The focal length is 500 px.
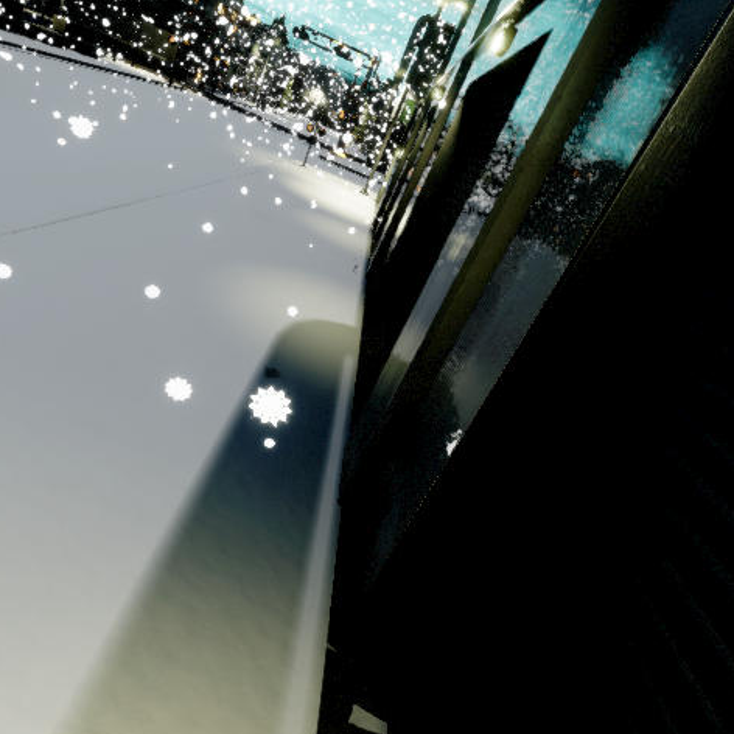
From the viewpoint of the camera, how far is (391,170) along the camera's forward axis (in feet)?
83.8

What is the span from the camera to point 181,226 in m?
9.42

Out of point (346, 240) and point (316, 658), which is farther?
point (346, 240)

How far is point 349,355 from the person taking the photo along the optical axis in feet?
24.4

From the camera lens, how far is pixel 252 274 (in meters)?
8.74

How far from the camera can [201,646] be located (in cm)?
291

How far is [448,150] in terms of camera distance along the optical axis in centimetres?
955

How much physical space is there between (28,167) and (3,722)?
35.1 ft

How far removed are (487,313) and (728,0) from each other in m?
1.82

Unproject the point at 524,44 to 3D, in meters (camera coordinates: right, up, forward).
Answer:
(1.77, 3.66, 5.62)

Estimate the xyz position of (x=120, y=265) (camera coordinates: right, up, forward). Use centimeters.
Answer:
(-352, 146, 678)

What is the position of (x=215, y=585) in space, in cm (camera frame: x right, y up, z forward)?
(-101, -143, 327)

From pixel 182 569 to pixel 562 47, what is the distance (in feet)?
14.0

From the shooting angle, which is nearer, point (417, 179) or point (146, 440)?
point (146, 440)

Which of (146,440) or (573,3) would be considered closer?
(573,3)

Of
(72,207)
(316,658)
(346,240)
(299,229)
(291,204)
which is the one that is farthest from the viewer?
(291,204)

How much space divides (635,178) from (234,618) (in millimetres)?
3278

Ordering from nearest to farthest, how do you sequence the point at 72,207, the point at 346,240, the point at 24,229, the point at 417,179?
the point at 24,229 → the point at 72,207 → the point at 417,179 → the point at 346,240

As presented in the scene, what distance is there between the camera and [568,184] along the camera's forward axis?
2884mm

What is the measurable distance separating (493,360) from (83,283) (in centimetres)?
527

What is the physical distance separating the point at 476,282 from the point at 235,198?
1169cm

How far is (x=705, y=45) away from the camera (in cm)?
210

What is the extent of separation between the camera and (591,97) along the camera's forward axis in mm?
3062
